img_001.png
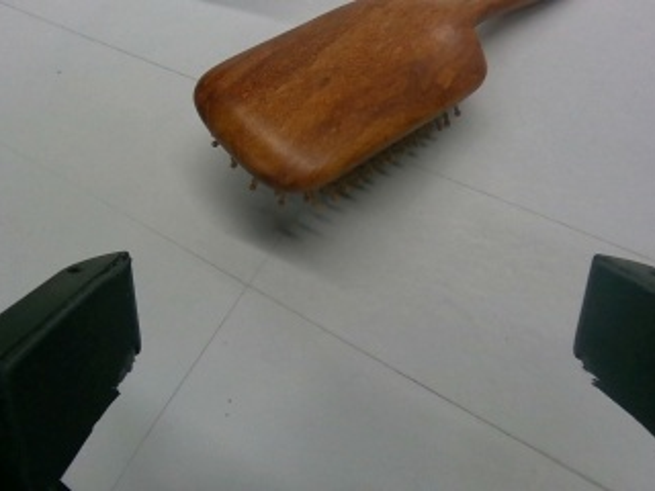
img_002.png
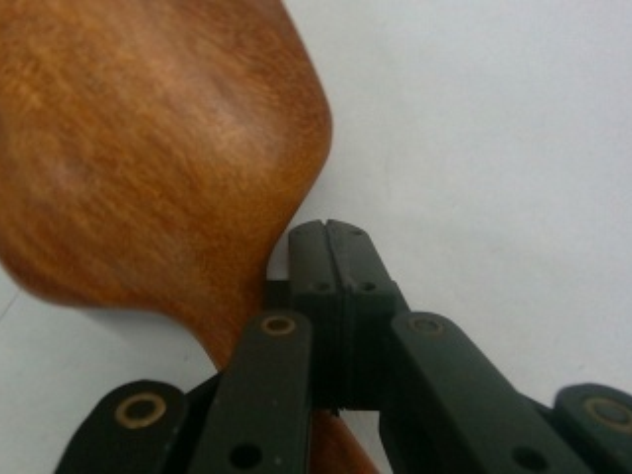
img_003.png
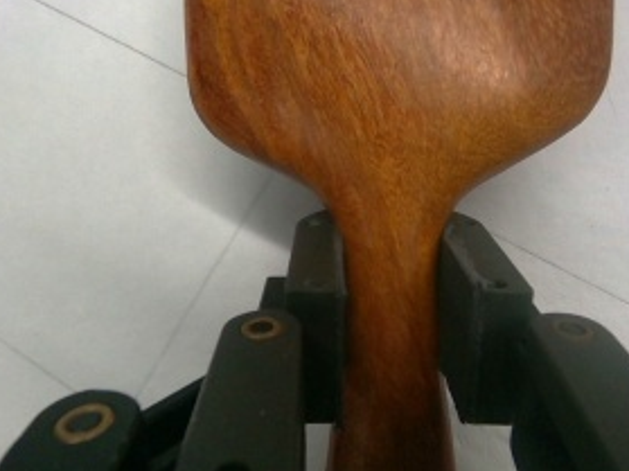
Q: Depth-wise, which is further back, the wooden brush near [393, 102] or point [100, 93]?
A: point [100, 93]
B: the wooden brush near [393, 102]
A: A: point [100, 93]
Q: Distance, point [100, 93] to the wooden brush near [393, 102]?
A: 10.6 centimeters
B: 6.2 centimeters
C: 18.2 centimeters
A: A: 10.6 centimeters
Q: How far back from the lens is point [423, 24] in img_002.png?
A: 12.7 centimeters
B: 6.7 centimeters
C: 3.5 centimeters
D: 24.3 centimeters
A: A: 12.7 centimeters
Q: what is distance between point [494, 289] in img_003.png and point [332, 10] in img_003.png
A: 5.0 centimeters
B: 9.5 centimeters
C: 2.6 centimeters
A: A: 5.0 centimeters
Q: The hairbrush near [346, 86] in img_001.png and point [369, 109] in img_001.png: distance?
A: 1.4 centimeters
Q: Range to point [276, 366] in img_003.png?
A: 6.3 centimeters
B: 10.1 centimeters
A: A: 6.3 centimeters
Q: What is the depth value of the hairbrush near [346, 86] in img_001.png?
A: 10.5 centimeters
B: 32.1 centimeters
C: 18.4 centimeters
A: C: 18.4 centimeters
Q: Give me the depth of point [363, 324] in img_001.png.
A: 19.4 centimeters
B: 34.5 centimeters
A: A: 19.4 centimeters
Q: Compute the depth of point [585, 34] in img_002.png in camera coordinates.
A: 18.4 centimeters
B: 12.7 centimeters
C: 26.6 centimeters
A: B: 12.7 centimeters
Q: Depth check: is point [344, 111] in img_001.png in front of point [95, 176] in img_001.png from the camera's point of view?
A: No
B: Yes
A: B: Yes
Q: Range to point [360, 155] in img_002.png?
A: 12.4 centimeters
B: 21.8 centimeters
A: A: 12.4 centimeters
